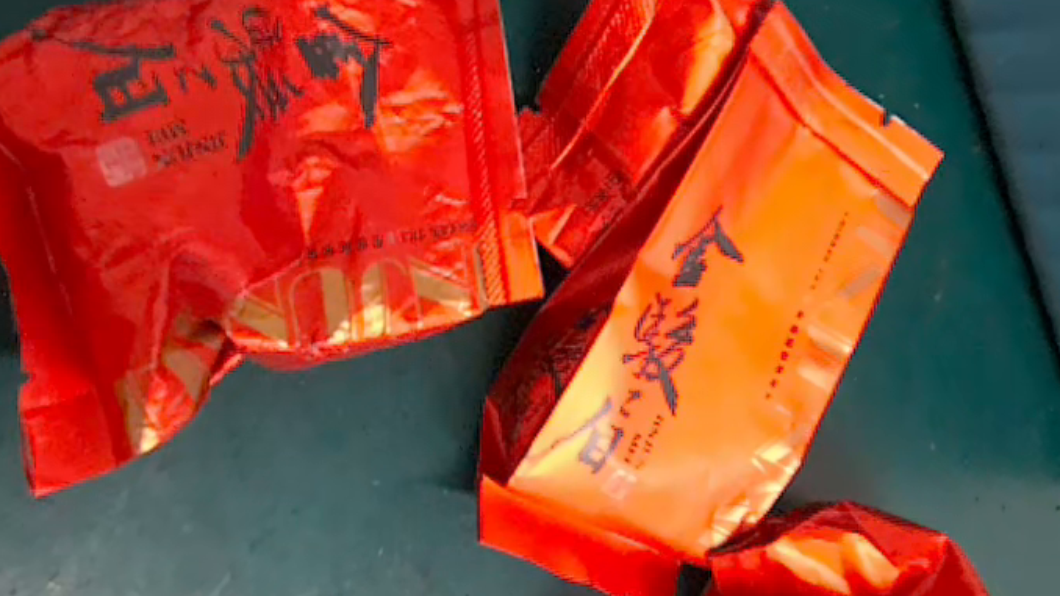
How long is it, the orange sachet at [658, 402]? Roughly is fine.
Approx. 0.10 m
Say the depth of the orange sachet at [658, 402]. Roughly is fine.
Approx. 0.18 m
I'd like the distance from the camera to the red tea bag at [230, 154]. Roughly is fine.
Approx. 0.14 m
